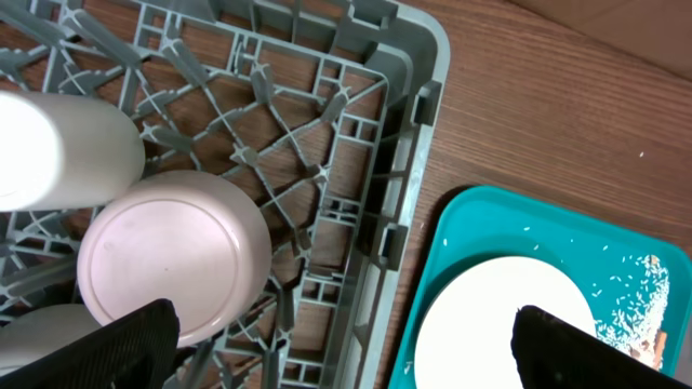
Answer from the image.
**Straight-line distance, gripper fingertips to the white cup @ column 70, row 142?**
169 millimeters.

